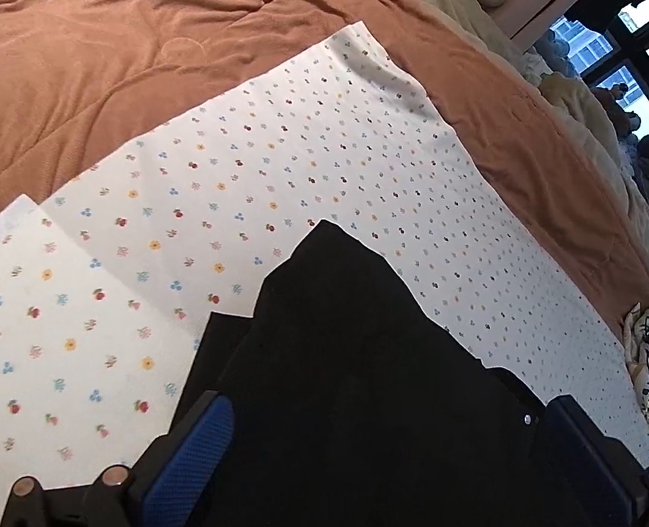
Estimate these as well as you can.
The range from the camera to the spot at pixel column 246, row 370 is 21.0 centimetres.
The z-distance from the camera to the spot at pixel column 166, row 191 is 27.0 centimetres.
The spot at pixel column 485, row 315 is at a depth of 41.2 centimetres.
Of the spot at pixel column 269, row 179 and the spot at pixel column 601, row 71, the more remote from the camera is the spot at pixel column 601, row 71.
